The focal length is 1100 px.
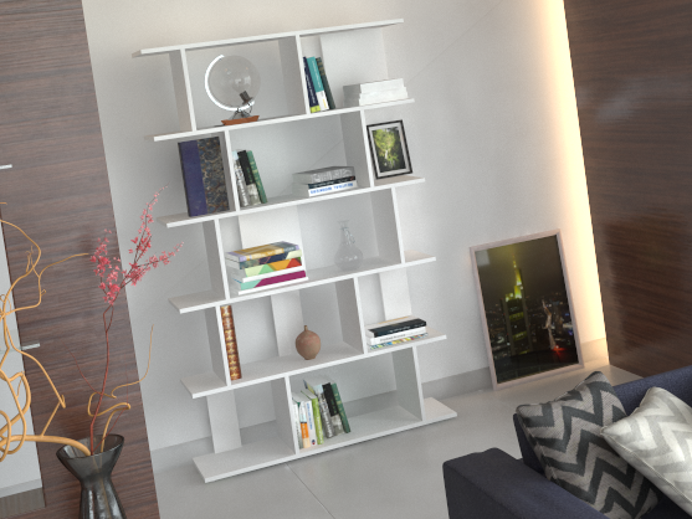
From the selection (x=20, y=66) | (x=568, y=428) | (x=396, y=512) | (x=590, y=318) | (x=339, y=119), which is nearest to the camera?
(x=20, y=66)

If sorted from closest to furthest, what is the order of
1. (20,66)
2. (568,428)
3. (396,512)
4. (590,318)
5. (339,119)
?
(20,66) → (568,428) → (396,512) → (339,119) → (590,318)

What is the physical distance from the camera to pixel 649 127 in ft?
15.5

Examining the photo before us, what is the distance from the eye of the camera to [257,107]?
492cm

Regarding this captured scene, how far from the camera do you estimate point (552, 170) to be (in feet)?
17.8

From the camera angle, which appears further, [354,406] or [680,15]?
[354,406]

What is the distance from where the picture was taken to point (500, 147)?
17.4ft

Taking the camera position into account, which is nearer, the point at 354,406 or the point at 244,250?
the point at 244,250

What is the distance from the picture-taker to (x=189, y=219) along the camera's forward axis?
459 cm

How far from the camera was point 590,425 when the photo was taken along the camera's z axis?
2.96m

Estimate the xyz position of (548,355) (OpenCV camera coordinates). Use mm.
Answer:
(999, 471, 5455)

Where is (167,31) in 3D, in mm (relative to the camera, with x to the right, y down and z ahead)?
(-782, -993, 4757)

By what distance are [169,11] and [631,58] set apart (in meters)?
2.05

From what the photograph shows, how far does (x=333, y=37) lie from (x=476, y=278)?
4.43 ft

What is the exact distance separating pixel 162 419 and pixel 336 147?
4.67ft

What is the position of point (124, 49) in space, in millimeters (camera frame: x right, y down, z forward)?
(-952, -906, 4711)

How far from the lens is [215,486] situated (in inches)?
185

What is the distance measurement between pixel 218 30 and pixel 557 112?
174 cm

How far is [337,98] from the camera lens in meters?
5.00

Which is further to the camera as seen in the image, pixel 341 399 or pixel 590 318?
pixel 590 318

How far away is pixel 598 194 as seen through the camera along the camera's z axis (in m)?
5.26

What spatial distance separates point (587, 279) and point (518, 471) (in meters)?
2.71

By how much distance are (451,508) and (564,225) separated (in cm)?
258
